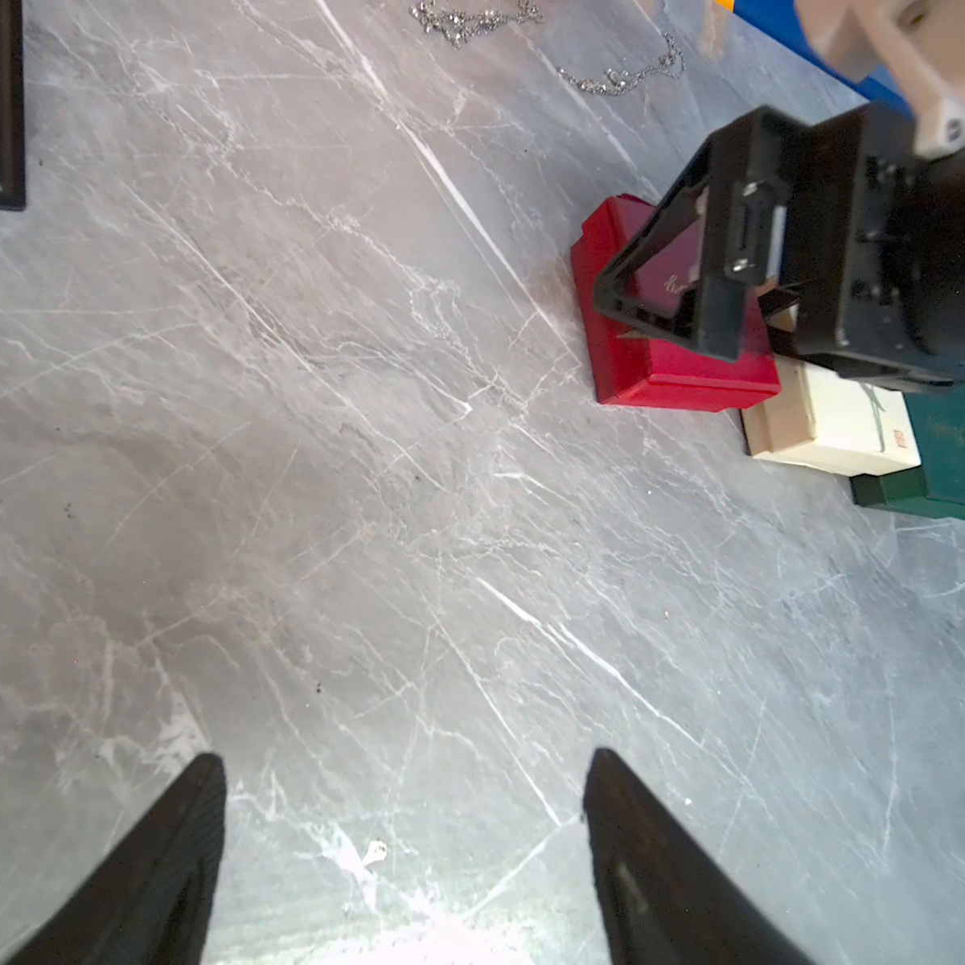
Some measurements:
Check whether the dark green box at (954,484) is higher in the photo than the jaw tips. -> yes
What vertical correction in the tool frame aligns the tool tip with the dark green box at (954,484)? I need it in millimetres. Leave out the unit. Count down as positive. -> 52
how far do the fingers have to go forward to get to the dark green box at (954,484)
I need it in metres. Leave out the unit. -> 0.202
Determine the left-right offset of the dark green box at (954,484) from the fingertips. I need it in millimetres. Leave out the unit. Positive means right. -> 302
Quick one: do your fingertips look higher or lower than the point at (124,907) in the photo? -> higher
